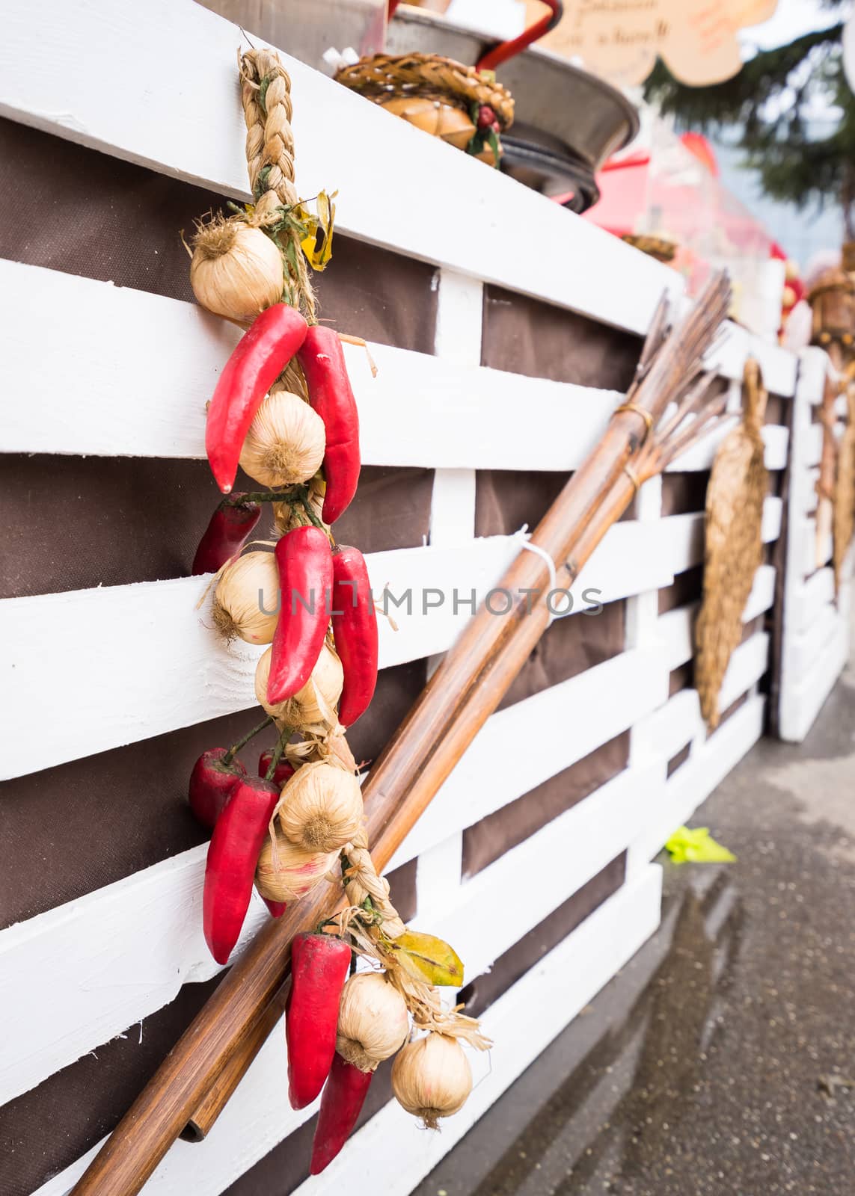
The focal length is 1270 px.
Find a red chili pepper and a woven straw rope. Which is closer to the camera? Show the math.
Red chili pepper: at (333, 415), depth ≈ 82.8 cm
Woven straw rope: at (731, 543), depth ≈ 189.2 cm
Comparison: 82.8 < 189.2
Closer to the camera: red chili pepper
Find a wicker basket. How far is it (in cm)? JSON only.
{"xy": [437, 99], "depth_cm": 107.1}
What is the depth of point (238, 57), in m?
0.85
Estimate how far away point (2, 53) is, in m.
0.75
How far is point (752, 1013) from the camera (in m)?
1.46
